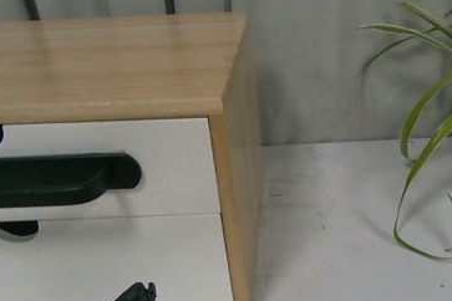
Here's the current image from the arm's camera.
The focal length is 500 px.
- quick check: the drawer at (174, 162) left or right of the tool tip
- Left
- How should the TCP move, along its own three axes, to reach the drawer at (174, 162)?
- Left: 92 mm, down: 98 mm, forward: 231 mm
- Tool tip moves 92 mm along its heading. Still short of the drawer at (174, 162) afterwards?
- Yes
